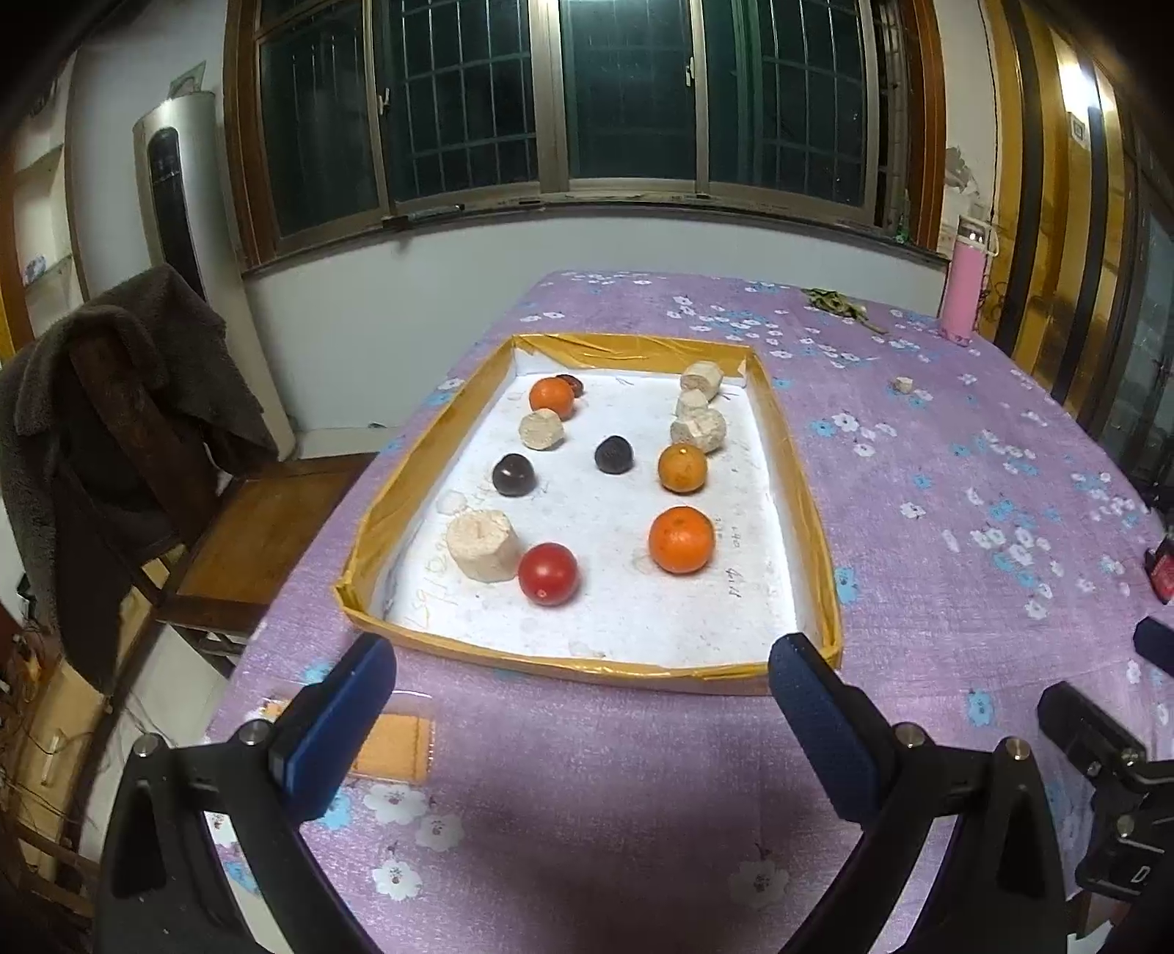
- How far away from the viewer does the tomato sit? Report lengths in cm.
- 20.5 centimeters from the camera.
- How wide is the pale chunk from the gripper's point of view? Report lengths in cm.
- 3.3 centimeters or so.
- how far is it the tray at (587, 664) to the pale chunk at (481, 545)
Report lengths in cm.
- Approximately 8.8 centimeters.
- At what distance from the camera does the tray appear? Report lengths in cm.
- The camera is 15.4 centimeters from the tray.
- I'm curious how wide the tomato is. Report lengths in cm.
- 2.9 centimeters, roughly.
